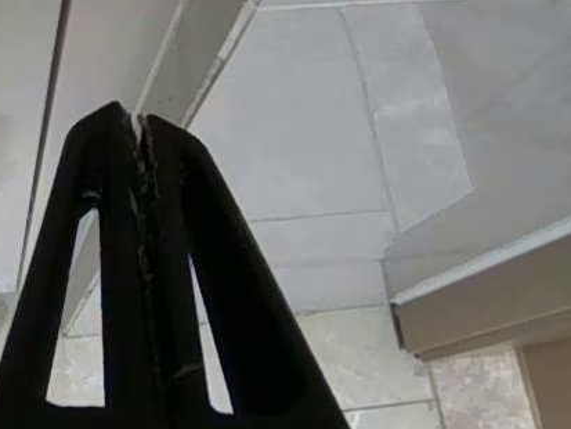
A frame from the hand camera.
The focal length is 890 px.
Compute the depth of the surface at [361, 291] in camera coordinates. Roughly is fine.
104 centimetres
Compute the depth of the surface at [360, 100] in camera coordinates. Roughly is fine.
48 centimetres
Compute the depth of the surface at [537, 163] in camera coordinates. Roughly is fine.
67 centimetres
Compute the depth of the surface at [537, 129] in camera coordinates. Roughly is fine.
59 centimetres
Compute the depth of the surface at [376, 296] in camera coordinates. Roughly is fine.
109 centimetres
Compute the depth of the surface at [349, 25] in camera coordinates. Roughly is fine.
39 centimetres
